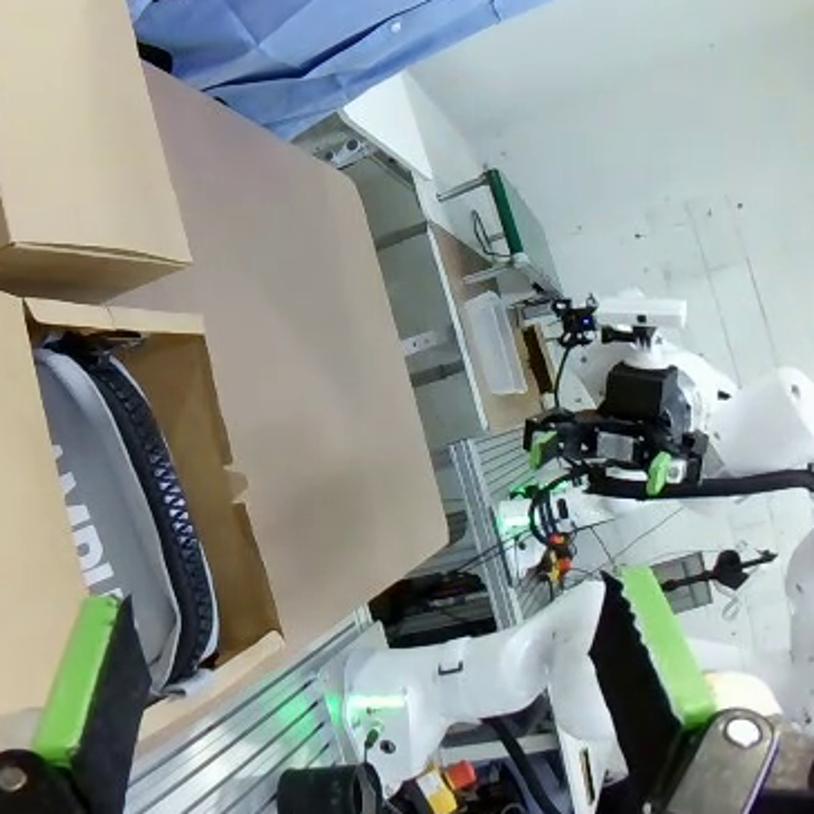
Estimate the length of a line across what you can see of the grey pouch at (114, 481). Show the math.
Physical span: about 19.2 cm
Edge pixels: (74, 358), (182, 683)
Apparent span = sqrt((182 - 74)^2 + (683 - 358)^2) = 342 px
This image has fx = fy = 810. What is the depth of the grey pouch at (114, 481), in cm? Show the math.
Depth = focal length * physical span / apparent span = 810 * 19.2 / 342 = 45.5 cm
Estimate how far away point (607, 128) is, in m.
3.418
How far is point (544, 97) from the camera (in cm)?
342.7
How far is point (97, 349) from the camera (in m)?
0.483
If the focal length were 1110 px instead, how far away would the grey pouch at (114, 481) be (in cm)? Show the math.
Depth = focal length * physical span / apparent span = 1110 * 19.2 / 342 = 62.3 cm
